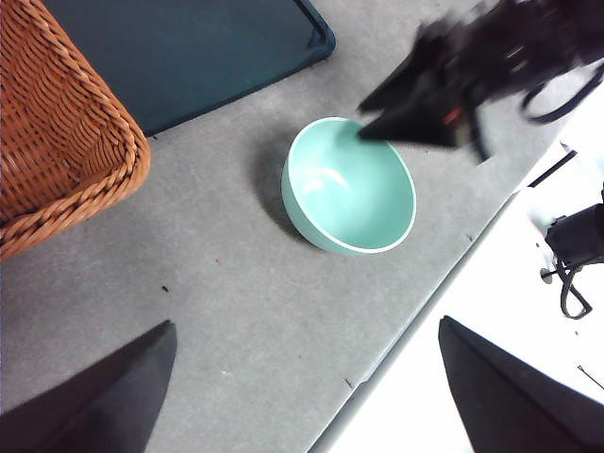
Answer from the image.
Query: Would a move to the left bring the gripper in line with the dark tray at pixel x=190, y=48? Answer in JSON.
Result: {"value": true}
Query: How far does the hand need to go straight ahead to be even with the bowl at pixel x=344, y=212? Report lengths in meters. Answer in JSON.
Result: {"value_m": 0.268}
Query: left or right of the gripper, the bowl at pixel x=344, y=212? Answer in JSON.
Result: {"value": "right"}
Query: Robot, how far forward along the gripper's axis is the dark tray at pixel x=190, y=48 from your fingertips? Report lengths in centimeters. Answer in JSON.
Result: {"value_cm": 30.9}
